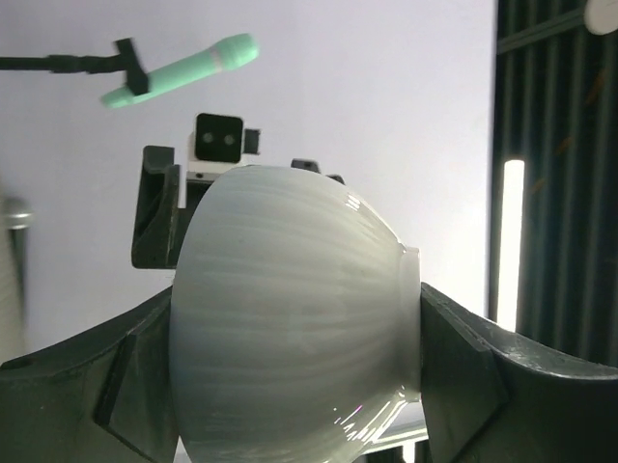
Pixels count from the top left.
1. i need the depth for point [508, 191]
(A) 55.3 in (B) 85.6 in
(B)
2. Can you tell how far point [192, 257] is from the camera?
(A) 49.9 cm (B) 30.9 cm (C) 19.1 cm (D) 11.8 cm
(D)
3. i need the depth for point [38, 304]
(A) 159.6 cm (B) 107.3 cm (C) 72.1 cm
(C)
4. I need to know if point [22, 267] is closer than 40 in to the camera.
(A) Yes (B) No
(A)
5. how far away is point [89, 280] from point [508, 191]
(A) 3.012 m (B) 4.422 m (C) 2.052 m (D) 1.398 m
(C)
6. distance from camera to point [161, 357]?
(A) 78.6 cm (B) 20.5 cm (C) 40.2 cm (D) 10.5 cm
(D)
